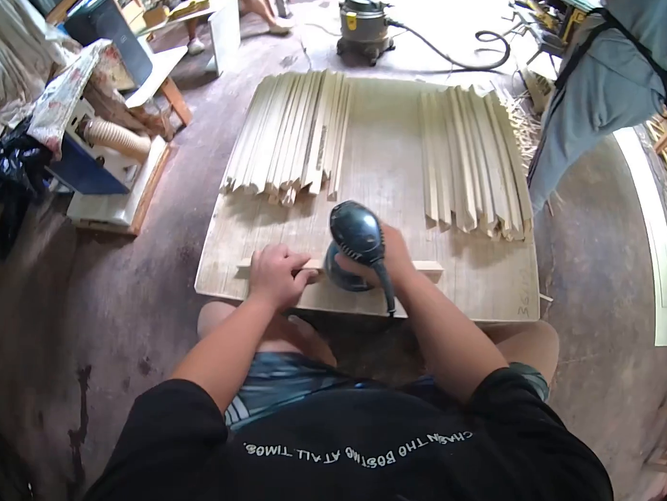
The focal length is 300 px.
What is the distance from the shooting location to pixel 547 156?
76.9 cm

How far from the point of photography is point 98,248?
1277 mm

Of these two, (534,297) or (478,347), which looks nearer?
(478,347)

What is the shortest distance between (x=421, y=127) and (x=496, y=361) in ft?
1.847

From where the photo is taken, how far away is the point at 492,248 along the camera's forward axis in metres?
0.561

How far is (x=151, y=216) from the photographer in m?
1.332

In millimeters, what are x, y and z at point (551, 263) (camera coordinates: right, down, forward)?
(987, 63, 1064)

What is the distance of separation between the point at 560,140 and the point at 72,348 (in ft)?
8.066

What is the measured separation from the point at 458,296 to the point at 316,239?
31.1 centimetres

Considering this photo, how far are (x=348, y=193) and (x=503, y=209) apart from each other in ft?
1.098

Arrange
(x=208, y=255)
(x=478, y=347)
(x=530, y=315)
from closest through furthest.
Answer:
(x=478, y=347) → (x=530, y=315) → (x=208, y=255)

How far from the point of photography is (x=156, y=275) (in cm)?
119.8

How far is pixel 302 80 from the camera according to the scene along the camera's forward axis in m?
0.703

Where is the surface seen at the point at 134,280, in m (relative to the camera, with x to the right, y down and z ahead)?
(-0.959, 0.150, 1.192)

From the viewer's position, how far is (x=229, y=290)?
0.584 metres

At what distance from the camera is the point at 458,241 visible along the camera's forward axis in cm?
57.5

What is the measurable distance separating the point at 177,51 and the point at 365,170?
5.222 ft

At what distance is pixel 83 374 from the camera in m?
1.056

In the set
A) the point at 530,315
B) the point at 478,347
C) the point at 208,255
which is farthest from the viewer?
the point at 208,255

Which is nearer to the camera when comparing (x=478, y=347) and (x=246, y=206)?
(x=478, y=347)

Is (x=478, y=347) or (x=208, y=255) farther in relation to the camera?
(x=208, y=255)

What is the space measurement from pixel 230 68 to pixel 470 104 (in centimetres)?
172.6

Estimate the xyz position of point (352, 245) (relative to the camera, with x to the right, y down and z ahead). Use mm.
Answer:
(27, -8, 428)
